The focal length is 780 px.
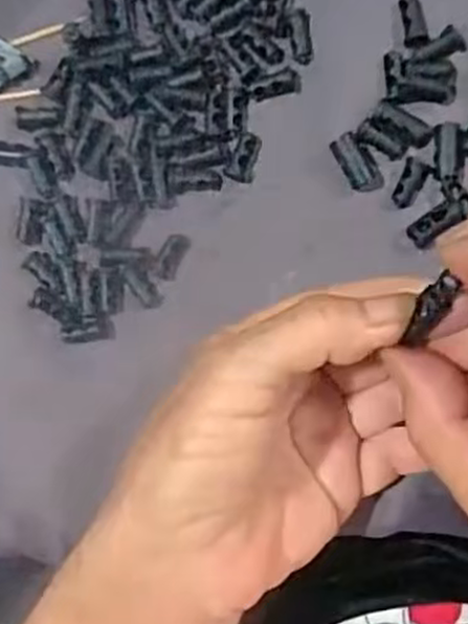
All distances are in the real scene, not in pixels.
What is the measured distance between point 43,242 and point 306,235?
95 mm

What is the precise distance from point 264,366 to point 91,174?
11.9cm

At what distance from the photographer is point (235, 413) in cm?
20.6

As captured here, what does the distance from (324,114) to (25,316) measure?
5.07 inches

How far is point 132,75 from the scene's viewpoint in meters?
0.286

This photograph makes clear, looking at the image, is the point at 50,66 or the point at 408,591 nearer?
the point at 50,66

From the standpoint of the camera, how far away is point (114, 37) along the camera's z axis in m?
0.287

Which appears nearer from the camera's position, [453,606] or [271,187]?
[271,187]

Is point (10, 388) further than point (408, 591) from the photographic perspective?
No

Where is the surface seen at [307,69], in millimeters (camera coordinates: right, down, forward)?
(26, -84, 279)

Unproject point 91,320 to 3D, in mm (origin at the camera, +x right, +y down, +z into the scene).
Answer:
(-51, 4, 286)

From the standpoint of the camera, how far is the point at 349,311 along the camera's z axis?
0.704ft

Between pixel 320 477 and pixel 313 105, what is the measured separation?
0.130 meters

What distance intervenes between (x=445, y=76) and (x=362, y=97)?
0.029 m

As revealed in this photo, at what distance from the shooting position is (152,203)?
286 millimetres

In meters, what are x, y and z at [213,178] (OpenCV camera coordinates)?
(-0.007, -0.047, 0.283)

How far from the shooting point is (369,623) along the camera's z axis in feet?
1.091

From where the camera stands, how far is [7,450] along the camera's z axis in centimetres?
28.8

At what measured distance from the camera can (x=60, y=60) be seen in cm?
29.1

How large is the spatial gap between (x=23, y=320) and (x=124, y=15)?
4.49 inches

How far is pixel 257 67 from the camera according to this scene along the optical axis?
0.280 m
